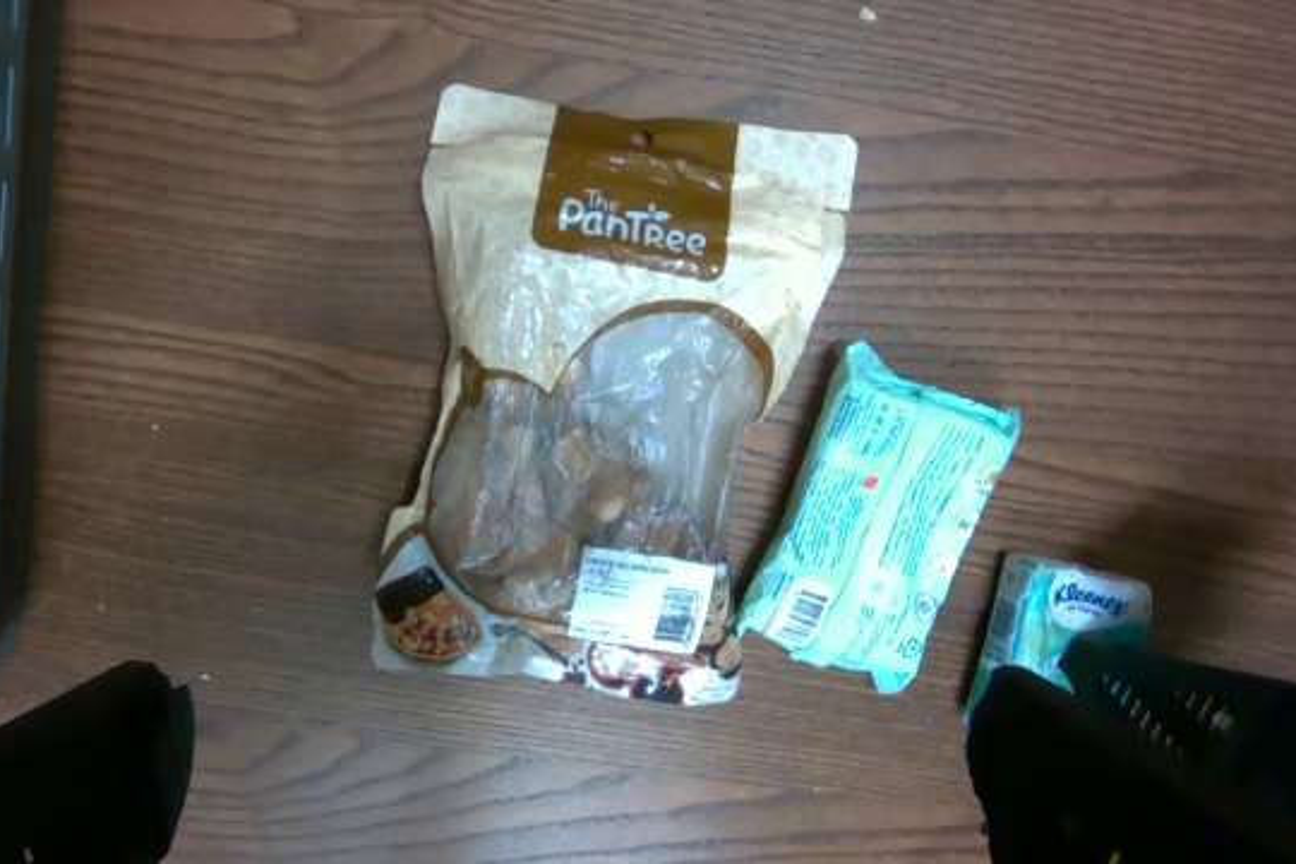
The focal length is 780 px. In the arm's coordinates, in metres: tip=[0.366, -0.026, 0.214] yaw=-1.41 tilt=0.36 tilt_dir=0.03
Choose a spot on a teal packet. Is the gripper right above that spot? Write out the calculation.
Teal packet: at (913, 445)
Where the gripper would land: (527, 471)
Gap right in the image ≈ 0.144 m
Gap up in the image ≈ 0.010 m
Image right, in the arm's axes = (cos(yaw), sin(yaw)) = (cos(-1.41), sin(-1.41)) = (0.160, -0.987)
Image up, in the arm's axes = (-sin(yaw), cos(yaw)) = (0.987, 0.160)
Move = gap right · image right + gap up · image up = 0.144 · (0.160, -0.987) + 0.010 · (0.987, 0.160) = (0.033, -0.141) m
Goal = tip + move = (0.366, -0.026) + (0.033, -0.141) = (0.399, -0.167) m
Distance to move = √(0.033² + (-0.141)²) = 0.145 m
Lined up (within 0.02 m)? 0.145 ≥ 0.02, so no
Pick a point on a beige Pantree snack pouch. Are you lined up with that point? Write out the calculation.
Beige Pantree snack pouch: at (639, 236)
Where the gripper would land: (527, 471)
Gap right in the image ≈ 0.039 m
Gap up in the image ≈ 0.085 m
Image right, in the arm's axes = (cos(yaw), sin(yaw)) = (cos(-1.41), sin(-1.41)) = (0.160, -0.987)
Image up, in the arm's axes = (-sin(yaw), cos(yaw)) = (0.987, 0.160)
Move = gap right · image right + gap up · image up = 0.039 · (0.160, -0.987) + 0.085 · (0.987, 0.160) = (0.090, -0.025) m
Goal = tip + move = (0.366, -0.026) + (0.090, -0.025) = (0.456, -0.051) m
Distance to move = √(0.090² + (-0.025)²) = 0.093 m
Lined up (within 0.02 m)? 0.093 ≥ 0.02, so no
